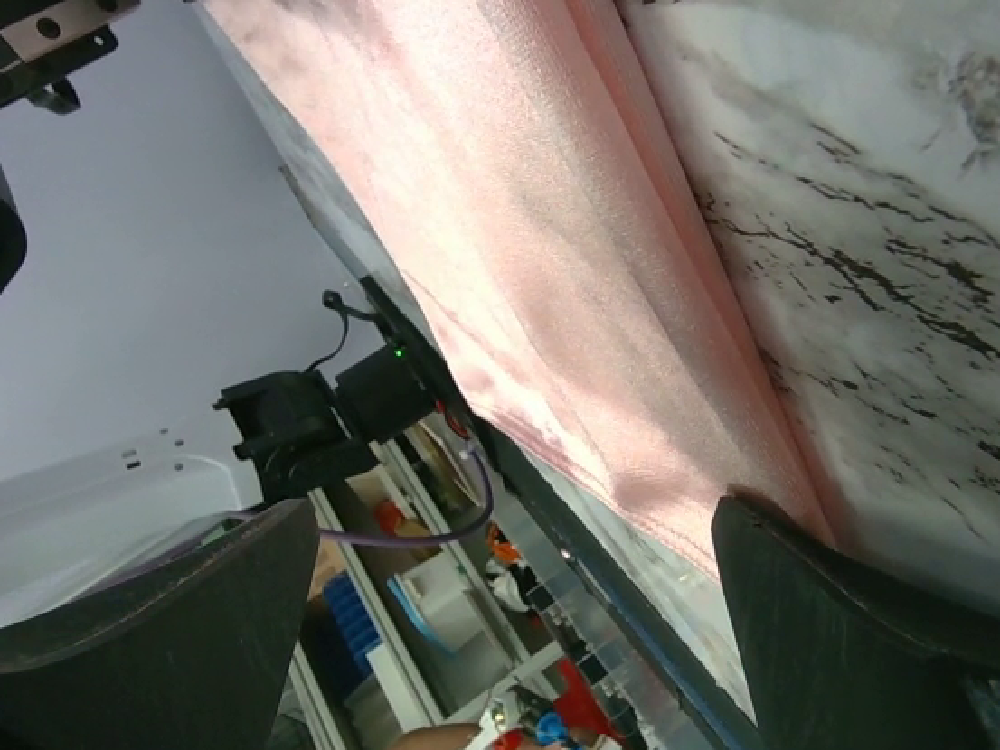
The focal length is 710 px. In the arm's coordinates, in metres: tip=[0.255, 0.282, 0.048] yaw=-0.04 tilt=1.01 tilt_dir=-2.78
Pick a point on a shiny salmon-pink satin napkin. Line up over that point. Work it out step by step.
Shiny salmon-pink satin napkin: at (485, 116)
Going straight down, the gripper lands at: (644, 424)
Gap right in the picture ≈ -0.056 m
Gap up in the picture ≈ 0.043 m
Picture right, in the arm's axes = (cos(yaw), sin(yaw)) = (cos(-0.04), sin(-0.04)) = (0.999, -0.040)
Picture up, in the arm's axes = (-sin(yaw), cos(yaw)) = (0.040, 0.999)
Move = gap right * picture right + gap up * picture up = -0.056 * (0.999, -0.040) + 0.043 * (0.040, 0.999) = (-0.054, 0.045) m
Goal = tip + move = (0.255, 0.282) + (-0.054, 0.045) = (0.201, 0.327) m
Length of the move = sqrt((-0.054)^2 + 0.045^2) = 0.070 m
Lined up to begin with (within 0.02 m)? 0.070 >= 0.02, so no
